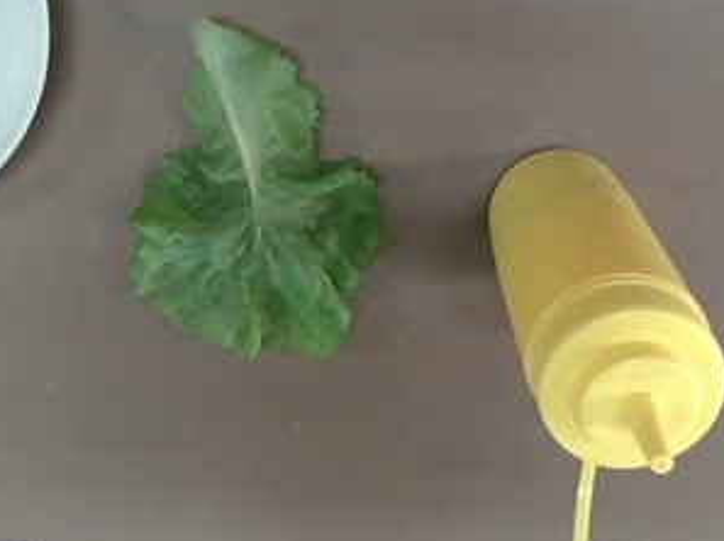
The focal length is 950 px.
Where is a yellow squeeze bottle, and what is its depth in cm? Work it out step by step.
Pixel: (625, 361)
Opposite edges: (548, 426), (722, 398)
Span in the image = sqrt((722 - 548)^2 + (426 - 398)^2) = 176 px
Actual span ≈ 5.7 cm
Distance = focal length * actual span / span in the image = 950 * 5.7 / 176 = 30.8 cm
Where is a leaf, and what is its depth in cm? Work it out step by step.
Pixel: (257, 227)
Opposite edges: (159, 166), (379, 238)
Span in the image = sqrt((379 - 159)^2 + (238 - 166)^2) = 231 px
Actual span ≈ 11.0 cm
Distance = focal length * actual span / span in the image = 950 * 11.0 / 231 = 45.2 cm
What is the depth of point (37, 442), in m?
0.509
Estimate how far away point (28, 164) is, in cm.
44.9
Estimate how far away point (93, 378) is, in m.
0.494
